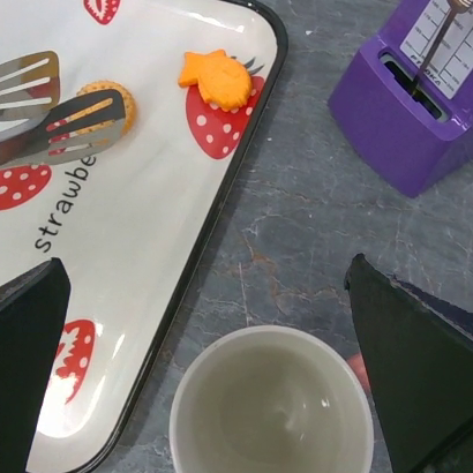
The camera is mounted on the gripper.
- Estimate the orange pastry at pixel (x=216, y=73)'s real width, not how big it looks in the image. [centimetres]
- I'd say 3.5 centimetres.
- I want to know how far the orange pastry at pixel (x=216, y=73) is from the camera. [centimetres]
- It's about 35.1 centimetres away.
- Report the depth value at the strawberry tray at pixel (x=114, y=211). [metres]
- The depth is 0.340 metres.
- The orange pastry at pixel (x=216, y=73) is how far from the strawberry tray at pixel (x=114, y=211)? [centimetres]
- Around 12.0 centimetres, point to point.
